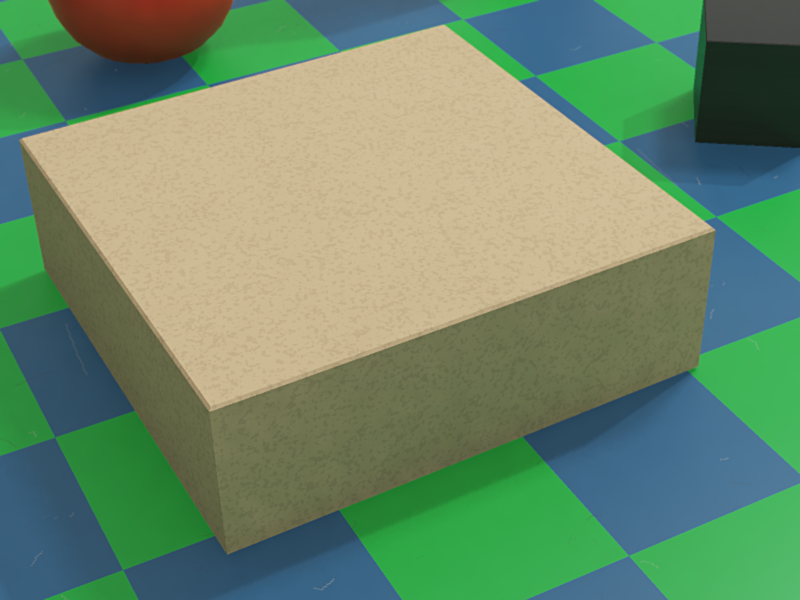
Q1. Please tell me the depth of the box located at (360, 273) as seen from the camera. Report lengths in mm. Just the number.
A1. 410

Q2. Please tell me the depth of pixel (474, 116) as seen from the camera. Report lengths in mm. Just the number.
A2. 478

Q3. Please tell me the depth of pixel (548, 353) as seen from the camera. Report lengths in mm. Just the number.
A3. 417

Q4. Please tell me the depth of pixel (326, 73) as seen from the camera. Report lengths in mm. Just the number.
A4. 503

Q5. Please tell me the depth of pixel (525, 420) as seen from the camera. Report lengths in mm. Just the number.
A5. 427

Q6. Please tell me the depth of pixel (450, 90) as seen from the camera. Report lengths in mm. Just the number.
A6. 492

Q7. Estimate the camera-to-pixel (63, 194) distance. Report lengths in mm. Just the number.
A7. 445

